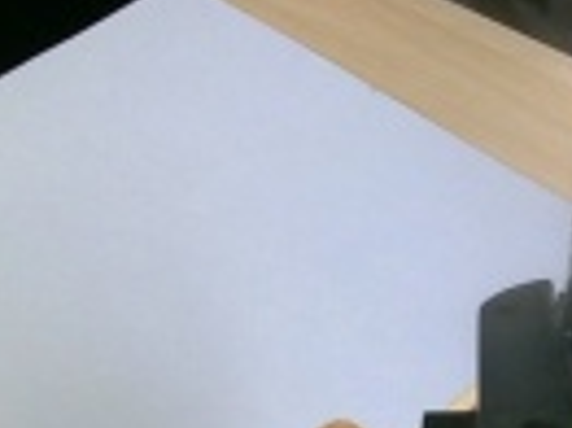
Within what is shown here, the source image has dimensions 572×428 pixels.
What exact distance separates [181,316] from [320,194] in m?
0.084

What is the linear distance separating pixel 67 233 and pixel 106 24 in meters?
0.178

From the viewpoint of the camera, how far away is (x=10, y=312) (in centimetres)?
43.8

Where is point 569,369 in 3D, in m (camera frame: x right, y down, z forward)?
(0.027, 0.015, 0.087)

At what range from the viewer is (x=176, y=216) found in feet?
1.494

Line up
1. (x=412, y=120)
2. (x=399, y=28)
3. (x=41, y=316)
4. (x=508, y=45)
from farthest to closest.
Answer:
(x=399, y=28), (x=508, y=45), (x=412, y=120), (x=41, y=316)

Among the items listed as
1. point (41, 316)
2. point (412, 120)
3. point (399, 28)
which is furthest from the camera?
point (399, 28)

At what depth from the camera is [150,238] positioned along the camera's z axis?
17.72 inches

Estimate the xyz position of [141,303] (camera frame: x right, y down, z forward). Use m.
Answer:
(-0.058, 0.039, 0.420)

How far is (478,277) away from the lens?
0.379 meters

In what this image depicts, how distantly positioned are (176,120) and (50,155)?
0.213 feet

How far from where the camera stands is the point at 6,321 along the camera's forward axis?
43.6cm

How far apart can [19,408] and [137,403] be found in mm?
48

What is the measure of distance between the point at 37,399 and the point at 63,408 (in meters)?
0.014

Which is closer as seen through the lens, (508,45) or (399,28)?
(508,45)

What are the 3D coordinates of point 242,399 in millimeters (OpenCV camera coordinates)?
(-16, 71, 368)

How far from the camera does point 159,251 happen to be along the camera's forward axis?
442mm

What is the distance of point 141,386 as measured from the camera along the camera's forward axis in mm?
387

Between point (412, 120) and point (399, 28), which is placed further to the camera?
point (399, 28)

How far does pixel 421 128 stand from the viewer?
0.456m

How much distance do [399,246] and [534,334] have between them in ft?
1.011

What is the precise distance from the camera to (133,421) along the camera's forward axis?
375 mm
